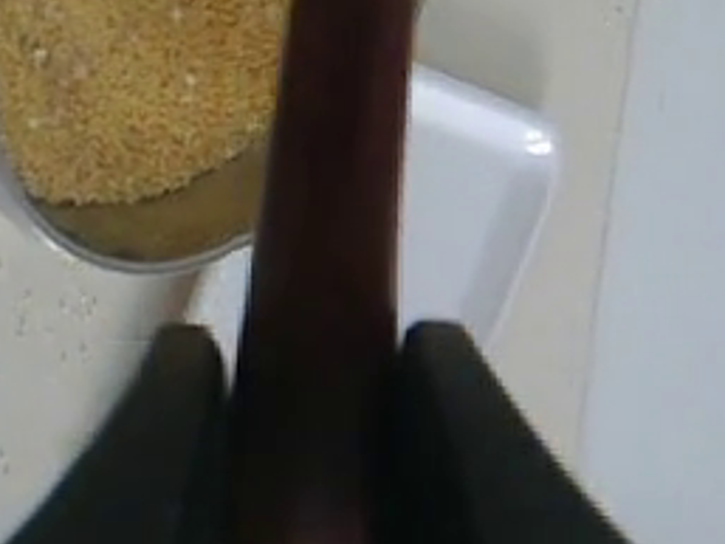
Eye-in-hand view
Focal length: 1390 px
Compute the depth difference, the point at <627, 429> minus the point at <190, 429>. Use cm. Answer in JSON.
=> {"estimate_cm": 59.4}
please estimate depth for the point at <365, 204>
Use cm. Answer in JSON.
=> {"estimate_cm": 10.8}
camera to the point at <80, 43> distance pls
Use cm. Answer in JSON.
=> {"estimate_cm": 28.6}
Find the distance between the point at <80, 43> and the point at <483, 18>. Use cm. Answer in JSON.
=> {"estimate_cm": 22.8}
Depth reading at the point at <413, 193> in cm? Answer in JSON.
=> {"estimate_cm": 49.2}
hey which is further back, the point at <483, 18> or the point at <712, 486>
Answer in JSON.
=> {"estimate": "point at <712, 486>"}
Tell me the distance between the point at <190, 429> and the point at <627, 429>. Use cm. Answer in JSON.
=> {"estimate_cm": 61.3}
